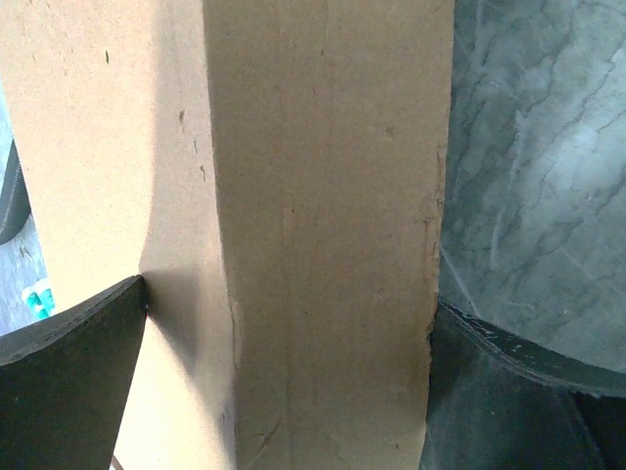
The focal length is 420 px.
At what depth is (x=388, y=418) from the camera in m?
0.13

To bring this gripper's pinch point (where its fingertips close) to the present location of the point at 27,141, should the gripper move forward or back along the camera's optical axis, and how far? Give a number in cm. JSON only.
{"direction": "forward", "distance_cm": 5.1}

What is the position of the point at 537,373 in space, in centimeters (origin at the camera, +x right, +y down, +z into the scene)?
(3.8, 2.3, 7.2)

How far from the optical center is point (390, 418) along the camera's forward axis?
4.95 inches

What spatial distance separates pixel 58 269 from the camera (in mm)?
218

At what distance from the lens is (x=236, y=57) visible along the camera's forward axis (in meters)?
0.09

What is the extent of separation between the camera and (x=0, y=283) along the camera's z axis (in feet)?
1.88

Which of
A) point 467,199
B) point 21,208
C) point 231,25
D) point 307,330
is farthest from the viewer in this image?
point 21,208

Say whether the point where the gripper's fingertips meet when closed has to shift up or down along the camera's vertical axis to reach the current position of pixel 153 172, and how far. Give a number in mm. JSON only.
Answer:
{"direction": "up", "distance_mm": 36}

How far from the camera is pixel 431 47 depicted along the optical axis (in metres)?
0.10

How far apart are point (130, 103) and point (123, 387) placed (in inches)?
3.23

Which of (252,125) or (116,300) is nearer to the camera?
(252,125)

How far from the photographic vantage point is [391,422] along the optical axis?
126mm

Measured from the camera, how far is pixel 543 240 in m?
0.12

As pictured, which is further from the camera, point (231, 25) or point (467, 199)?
point (467, 199)

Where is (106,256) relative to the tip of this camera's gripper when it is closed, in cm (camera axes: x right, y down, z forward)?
(-6.8, -1.0, 1.1)

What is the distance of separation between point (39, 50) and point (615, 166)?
20.0 cm

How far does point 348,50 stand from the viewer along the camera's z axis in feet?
0.30

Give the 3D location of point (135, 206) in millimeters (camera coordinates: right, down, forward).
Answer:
(-55, -9, 129)

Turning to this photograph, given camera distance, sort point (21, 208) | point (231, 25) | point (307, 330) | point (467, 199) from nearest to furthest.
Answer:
point (231, 25), point (307, 330), point (467, 199), point (21, 208)

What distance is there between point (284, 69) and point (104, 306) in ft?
0.25

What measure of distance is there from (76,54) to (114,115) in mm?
32

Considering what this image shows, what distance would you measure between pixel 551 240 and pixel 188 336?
107 mm

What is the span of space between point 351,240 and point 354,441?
0.06m

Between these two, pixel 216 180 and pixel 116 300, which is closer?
pixel 216 180

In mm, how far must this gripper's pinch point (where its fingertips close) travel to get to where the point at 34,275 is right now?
427

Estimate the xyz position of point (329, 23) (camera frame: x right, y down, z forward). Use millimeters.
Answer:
(3, -44, 89)
